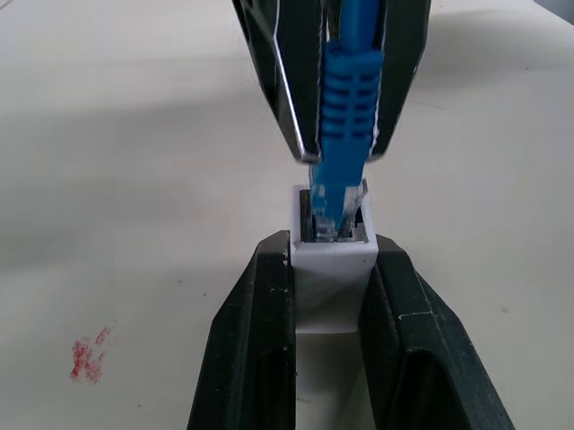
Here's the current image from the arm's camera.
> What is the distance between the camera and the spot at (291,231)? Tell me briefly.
Roughly 8 centimeters from the viewpoint.
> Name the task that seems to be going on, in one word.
Insertion
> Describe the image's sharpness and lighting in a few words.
Slightly soft, dim, even lighting
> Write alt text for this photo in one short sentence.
Two dark grippers hold a blue cable connector at the opening of a small white block above a pale surface.
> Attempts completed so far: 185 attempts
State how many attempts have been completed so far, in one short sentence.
So far, 185 attempts have been completed.
